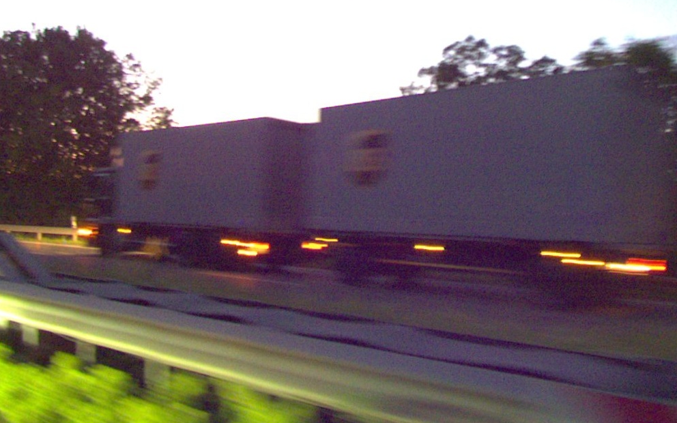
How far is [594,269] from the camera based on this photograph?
10.8 m

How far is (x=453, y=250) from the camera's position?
1355 centimetres

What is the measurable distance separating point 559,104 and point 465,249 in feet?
11.1

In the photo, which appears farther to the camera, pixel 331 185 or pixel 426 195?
pixel 331 185

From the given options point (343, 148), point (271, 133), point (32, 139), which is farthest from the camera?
point (32, 139)

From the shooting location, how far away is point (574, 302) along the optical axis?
41.8 feet

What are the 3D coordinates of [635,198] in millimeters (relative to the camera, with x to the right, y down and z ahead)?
(4549, -193, 10277)

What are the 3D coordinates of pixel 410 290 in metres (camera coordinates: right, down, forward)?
(1.50, 1.60, 14.07)

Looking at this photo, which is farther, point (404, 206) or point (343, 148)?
point (343, 148)

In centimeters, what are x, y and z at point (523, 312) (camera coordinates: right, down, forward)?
(310, 163, 1129)

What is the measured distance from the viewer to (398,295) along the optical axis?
1319 centimetres

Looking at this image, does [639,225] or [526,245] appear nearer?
[639,225]

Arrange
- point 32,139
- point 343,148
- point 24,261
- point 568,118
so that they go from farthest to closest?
point 32,139
point 343,148
point 568,118
point 24,261

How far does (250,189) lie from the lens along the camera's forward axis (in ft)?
56.7

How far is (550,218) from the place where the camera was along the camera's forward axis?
11.3m

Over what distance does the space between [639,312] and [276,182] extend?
28.7ft

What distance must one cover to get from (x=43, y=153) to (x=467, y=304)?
30.3 metres

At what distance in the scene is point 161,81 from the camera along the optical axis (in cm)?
4062

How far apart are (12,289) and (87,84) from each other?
35724mm

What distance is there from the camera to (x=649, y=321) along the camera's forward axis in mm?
10113

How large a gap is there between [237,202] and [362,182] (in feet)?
14.2

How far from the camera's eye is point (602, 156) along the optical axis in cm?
1068

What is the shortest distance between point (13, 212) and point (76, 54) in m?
11.2
